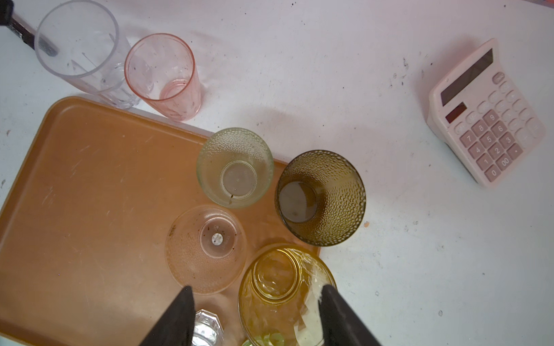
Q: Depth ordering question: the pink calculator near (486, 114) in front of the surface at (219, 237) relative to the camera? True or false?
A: False.
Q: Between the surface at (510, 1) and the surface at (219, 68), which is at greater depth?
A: The surface at (510, 1).
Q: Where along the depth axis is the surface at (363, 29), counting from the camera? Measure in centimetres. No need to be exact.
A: Approximately 35 cm.
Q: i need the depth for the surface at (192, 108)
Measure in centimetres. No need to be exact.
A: Approximately 27 cm.
